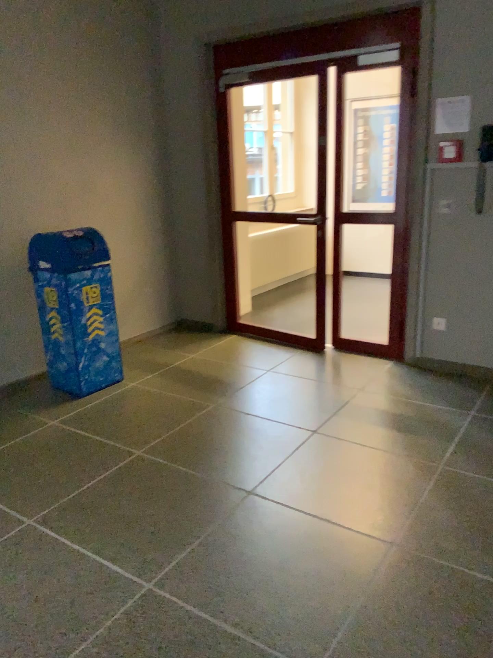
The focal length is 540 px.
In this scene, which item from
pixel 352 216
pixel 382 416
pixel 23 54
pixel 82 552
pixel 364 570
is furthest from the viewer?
pixel 352 216

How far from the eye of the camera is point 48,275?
3494 millimetres

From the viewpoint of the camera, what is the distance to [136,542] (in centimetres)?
222

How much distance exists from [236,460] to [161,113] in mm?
3181

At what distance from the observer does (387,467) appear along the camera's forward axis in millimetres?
2684

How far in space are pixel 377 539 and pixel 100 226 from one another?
10.4 feet

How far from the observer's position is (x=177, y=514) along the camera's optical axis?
2.40m

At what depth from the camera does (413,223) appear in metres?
3.78

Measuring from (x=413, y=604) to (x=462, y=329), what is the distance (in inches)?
90.7

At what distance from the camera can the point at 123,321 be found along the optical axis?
4.62 metres

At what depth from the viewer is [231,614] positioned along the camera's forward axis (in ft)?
6.07

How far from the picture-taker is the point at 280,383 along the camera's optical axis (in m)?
3.78

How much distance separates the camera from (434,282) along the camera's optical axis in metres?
3.80

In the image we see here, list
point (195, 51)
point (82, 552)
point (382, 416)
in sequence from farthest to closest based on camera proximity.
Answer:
point (195, 51) > point (382, 416) > point (82, 552)

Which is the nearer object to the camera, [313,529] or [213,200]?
[313,529]

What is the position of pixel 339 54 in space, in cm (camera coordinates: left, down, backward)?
(-65, -187, -378)

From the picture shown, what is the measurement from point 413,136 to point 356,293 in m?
1.46

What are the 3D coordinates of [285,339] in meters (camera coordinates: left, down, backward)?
(-0.34, 0.15, -4.61)

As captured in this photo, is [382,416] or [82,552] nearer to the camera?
[82,552]

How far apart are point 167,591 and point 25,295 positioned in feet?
8.36

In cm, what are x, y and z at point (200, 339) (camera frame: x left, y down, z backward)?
(40, 15, -477)

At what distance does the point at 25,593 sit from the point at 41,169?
281 cm

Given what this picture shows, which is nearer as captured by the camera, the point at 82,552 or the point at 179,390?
the point at 82,552
